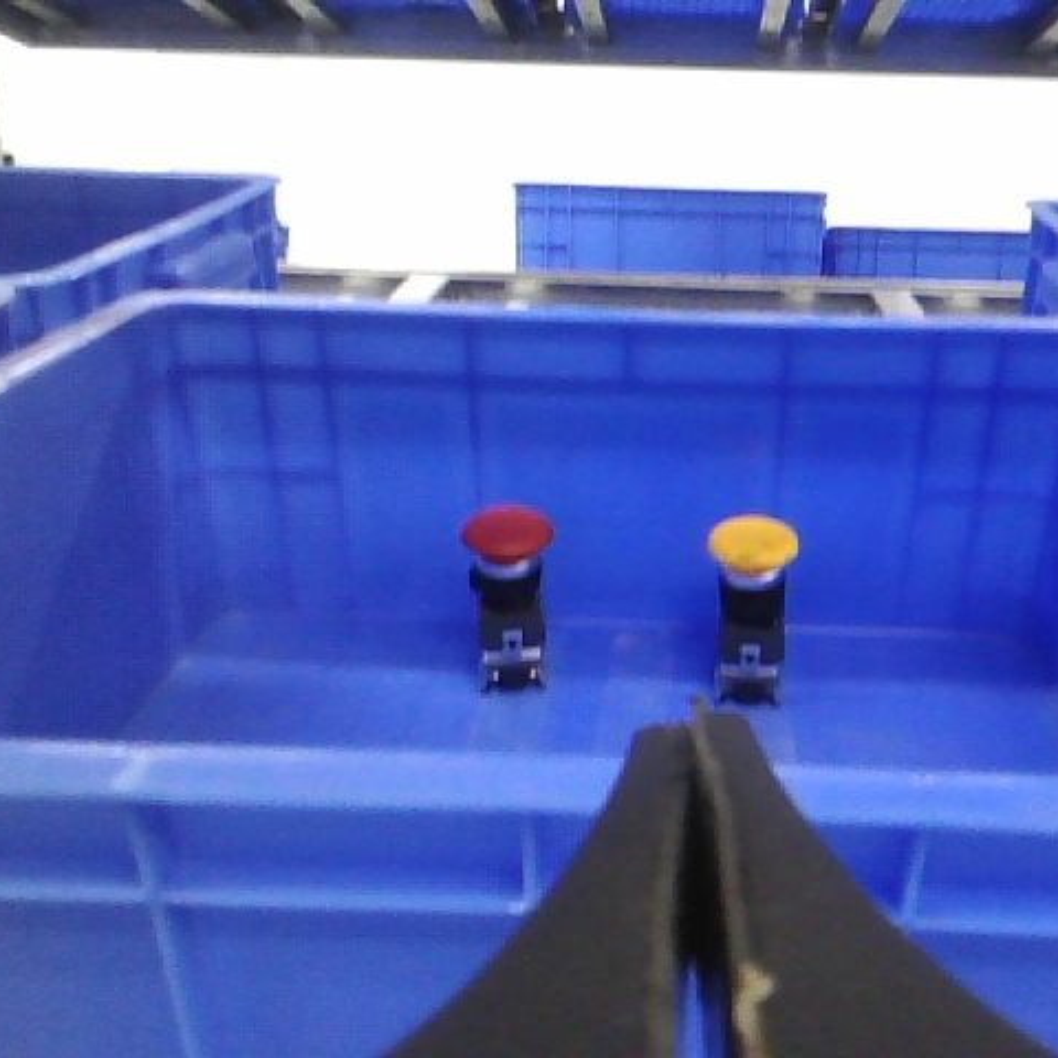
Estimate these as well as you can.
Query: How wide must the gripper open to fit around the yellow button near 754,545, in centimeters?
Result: 3.8
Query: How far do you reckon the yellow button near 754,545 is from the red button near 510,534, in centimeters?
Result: 10.4
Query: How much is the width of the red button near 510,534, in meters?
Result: 0.039
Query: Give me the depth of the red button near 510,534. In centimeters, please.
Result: 46.1
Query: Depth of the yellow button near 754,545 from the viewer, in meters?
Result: 0.458
